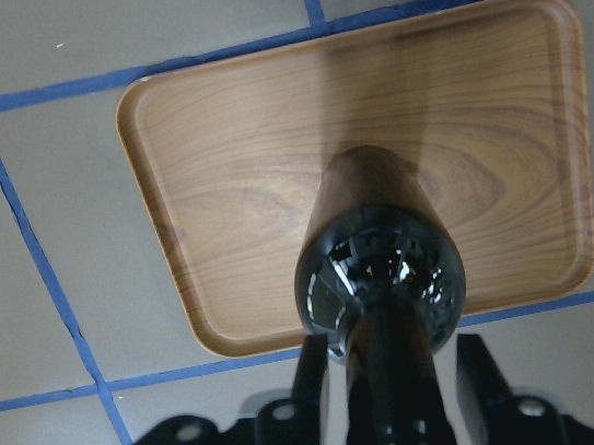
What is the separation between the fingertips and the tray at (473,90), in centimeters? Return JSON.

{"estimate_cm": 22.7}

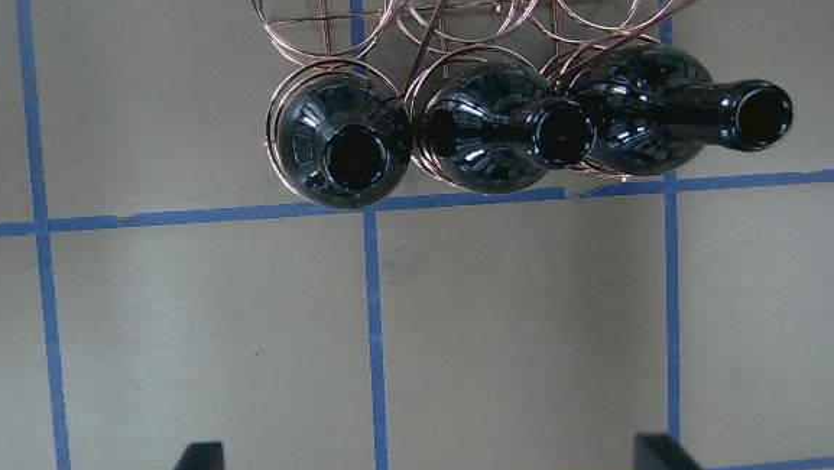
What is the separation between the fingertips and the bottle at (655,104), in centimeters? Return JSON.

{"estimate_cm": 23.5}

